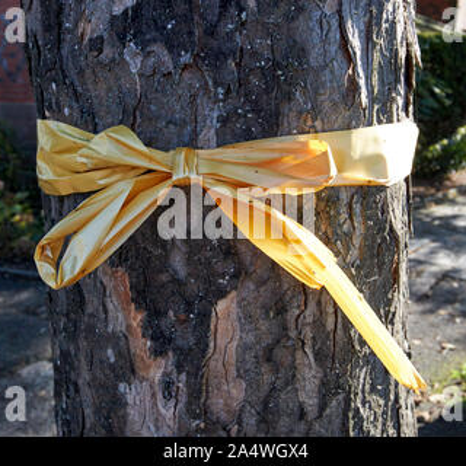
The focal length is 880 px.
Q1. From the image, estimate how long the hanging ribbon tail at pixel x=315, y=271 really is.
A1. 13.4in

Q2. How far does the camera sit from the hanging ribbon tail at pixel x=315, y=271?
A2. 39.7in

